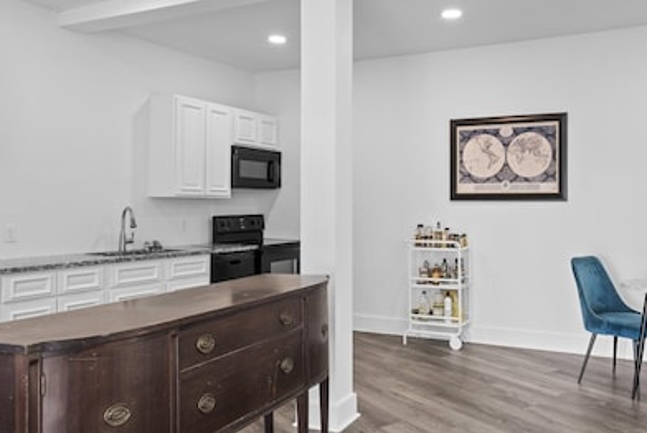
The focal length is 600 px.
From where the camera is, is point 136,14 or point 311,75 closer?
point 311,75

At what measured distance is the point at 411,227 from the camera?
5645 millimetres

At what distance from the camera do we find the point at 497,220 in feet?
17.0

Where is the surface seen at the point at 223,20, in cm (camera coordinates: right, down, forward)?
(-75, -149, 464)

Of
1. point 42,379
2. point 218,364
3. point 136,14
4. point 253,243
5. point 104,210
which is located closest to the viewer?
point 42,379

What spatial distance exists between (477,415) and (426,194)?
2.51 meters

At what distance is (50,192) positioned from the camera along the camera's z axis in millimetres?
4526

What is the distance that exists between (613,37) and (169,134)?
3687mm

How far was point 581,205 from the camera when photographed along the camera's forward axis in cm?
480

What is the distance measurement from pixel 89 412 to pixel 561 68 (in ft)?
14.8

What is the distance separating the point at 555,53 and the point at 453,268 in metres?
2.04

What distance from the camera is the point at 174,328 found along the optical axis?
187 cm

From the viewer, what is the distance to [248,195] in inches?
249

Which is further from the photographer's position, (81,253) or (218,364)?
(81,253)

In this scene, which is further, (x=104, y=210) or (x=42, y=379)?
(x=104, y=210)

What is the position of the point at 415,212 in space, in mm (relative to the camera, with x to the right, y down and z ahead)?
(872, -39, 5620)

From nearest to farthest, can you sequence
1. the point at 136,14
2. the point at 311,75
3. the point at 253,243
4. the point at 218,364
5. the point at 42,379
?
1. the point at 42,379
2. the point at 218,364
3. the point at 311,75
4. the point at 136,14
5. the point at 253,243

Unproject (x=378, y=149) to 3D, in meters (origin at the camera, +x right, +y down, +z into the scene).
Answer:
(0.55, -0.65, 5.81)

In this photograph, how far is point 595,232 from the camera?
4737 mm

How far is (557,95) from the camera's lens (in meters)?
4.91

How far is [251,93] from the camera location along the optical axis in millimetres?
6476

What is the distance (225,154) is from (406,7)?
2.20 meters

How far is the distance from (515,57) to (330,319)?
3085mm
